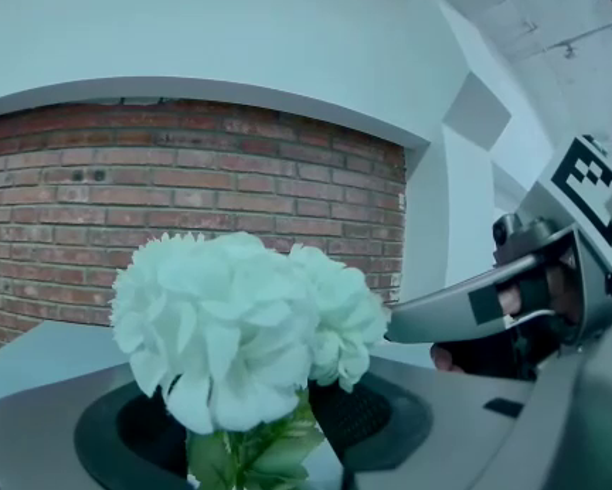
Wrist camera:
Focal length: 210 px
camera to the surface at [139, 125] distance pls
442 millimeters
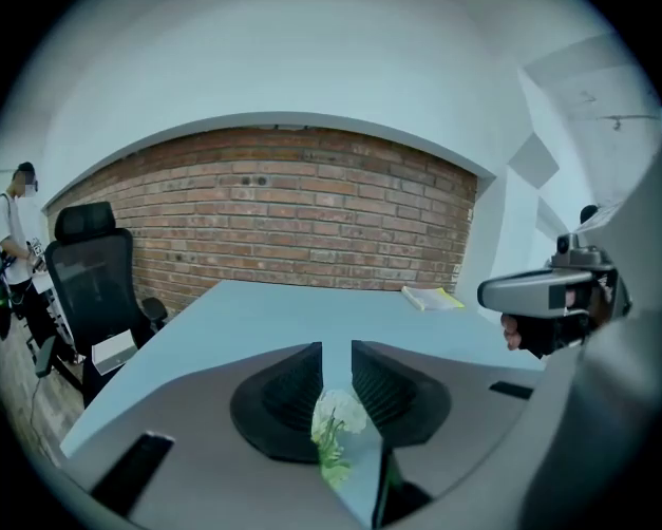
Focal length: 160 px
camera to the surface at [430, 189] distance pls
640 millimeters
